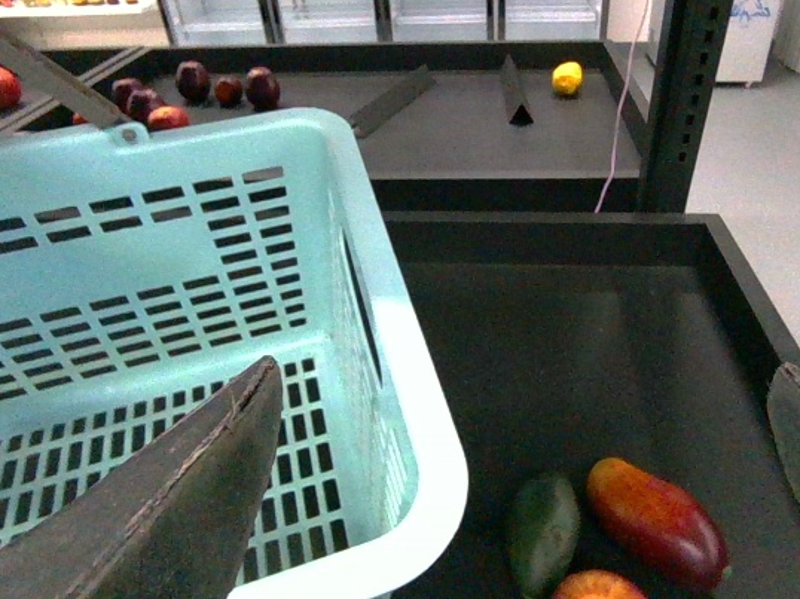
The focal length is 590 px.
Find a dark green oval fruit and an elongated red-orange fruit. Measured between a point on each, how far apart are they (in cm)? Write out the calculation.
Dark green oval fruit: pixel (543, 532), depth ~ 45.9 cm
Elongated red-orange fruit: pixel (655, 517), depth ~ 46.4 cm
Offset in the image plane ~ 8.9 cm
Depth offset = 46.4 - 45.9 = 0.5 cm
Distance = sqrt(offset in the image plane**2 + depth offset**2) = sqrt(8.9**2 + 0.5**2) = 8.9 cm
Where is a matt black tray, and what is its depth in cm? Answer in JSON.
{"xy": [595, 333], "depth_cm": 71.7}
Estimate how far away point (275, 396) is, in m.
0.099
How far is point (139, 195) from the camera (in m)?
0.362
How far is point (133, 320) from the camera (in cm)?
41.2
